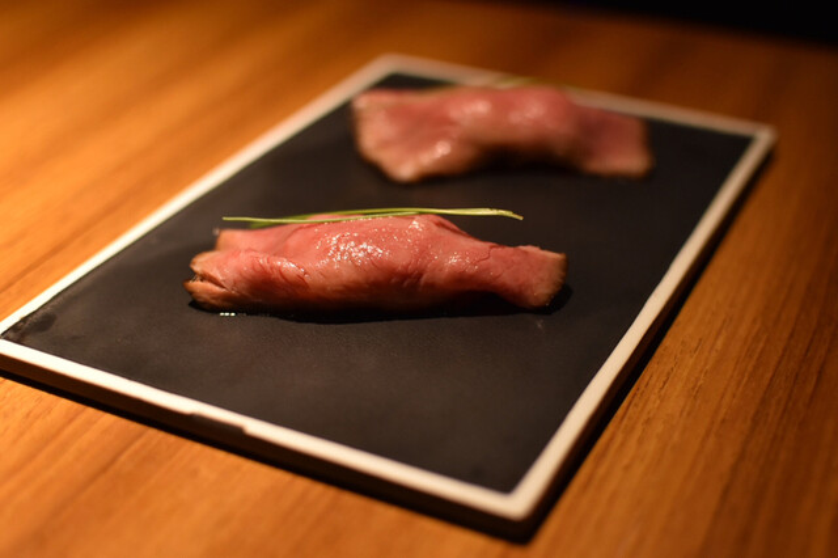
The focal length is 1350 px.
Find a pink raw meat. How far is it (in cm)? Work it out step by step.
Location: (368, 267)
Opposite edges: (193, 270), (564, 267)
Span in pixels = √((564 - 193)² + (270 - 267)²) = 371 px
True span ≈ 8.4 cm
Depth = focal length · true span / span in pixels = 1350 · 8.4 / 371 = 30.6 cm
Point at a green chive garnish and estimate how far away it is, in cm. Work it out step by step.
Location: (373, 215)
Opposite edges: (221, 218), (523, 218)
Span in pixels = 523 - 221 = 302 px
True span ≈ 7.5 cm
Depth = focal length · true span / span in pixels = 1350 · 7.5 / 302 = 33.5 cm
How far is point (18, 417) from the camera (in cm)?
28.6
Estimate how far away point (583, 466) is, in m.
0.274
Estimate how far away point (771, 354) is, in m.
0.301
